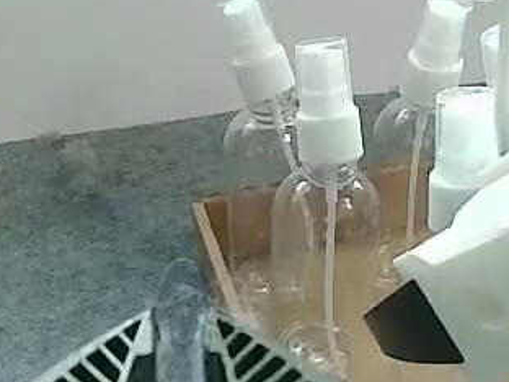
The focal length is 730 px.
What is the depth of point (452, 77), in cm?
29.0
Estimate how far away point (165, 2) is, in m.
0.46
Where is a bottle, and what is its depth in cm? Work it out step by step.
Location: (325, 214)
Edge pixels: (273, 208), (379, 208)
Apparent span = 379 − 273 = 106 px
Real span ≈ 4.0 cm
Distance = focal length × real span / apparent span = 730 × 4.0 / 106 = 27.5 cm
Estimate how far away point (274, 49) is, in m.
0.30
